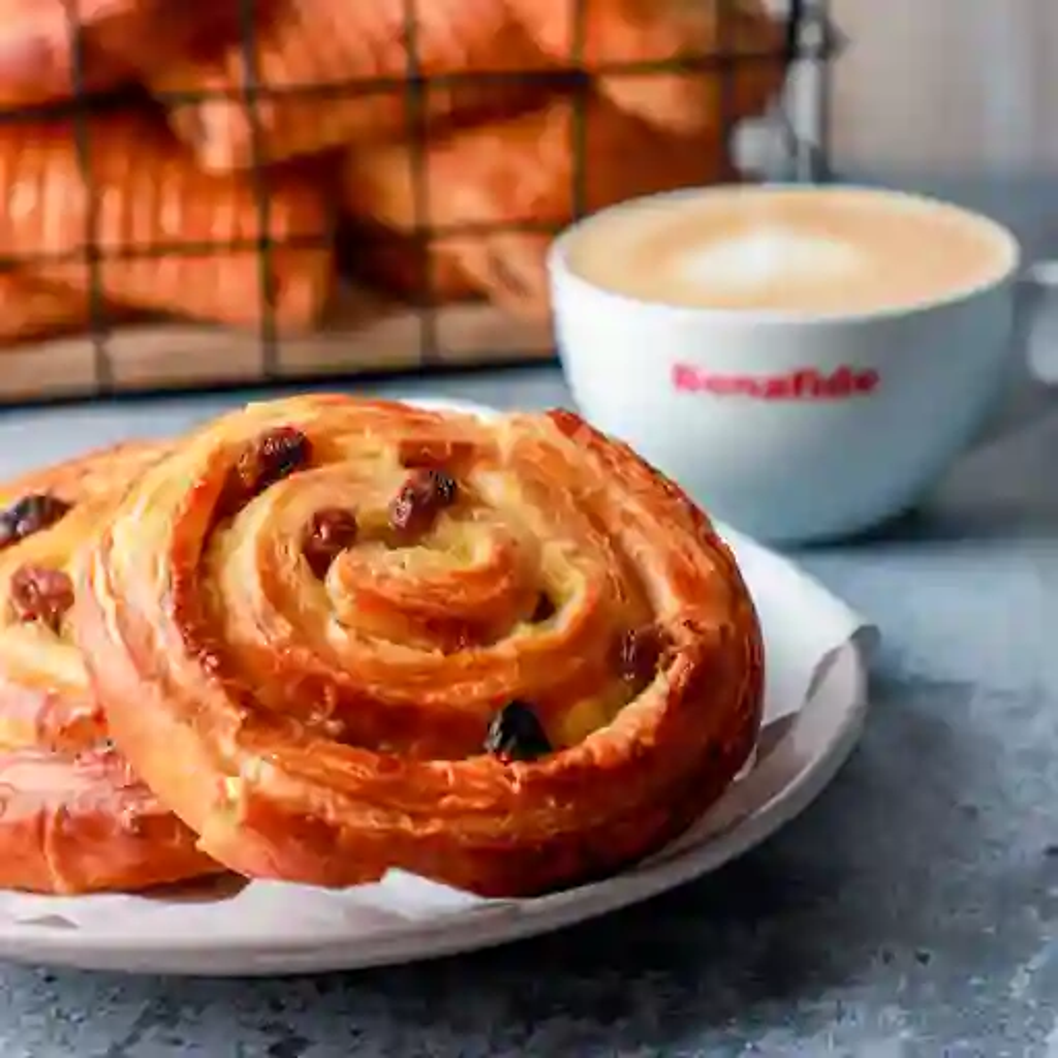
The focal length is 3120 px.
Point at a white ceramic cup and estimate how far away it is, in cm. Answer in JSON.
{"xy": [790, 391], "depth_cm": 63.8}
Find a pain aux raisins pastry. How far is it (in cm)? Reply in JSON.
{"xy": [422, 645], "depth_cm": 51.7}
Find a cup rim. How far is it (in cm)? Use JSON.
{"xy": [796, 315], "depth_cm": 63.2}
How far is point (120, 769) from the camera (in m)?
0.506
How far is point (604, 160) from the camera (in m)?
0.750
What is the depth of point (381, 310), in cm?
76.5
